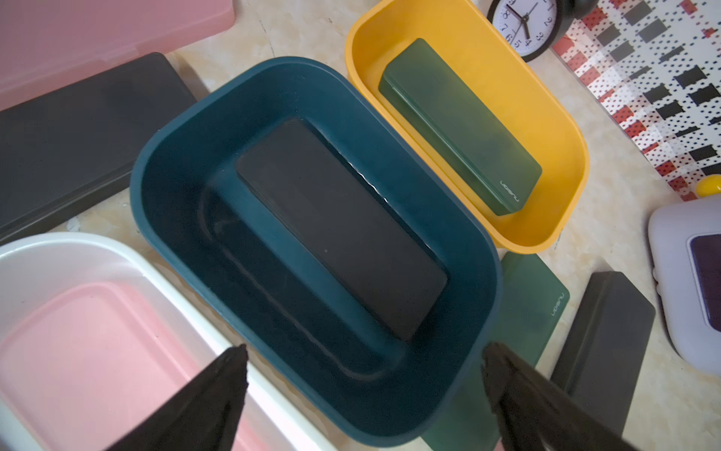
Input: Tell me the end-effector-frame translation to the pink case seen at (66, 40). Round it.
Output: Left: 0.24 m, up: 0.12 m, forward: 0.18 m
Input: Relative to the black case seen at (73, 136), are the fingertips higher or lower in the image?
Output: Lower
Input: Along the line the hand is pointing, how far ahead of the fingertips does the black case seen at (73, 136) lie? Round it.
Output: 0.12 m
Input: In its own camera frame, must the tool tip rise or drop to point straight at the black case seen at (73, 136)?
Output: Up
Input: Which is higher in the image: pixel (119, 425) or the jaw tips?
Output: The jaw tips
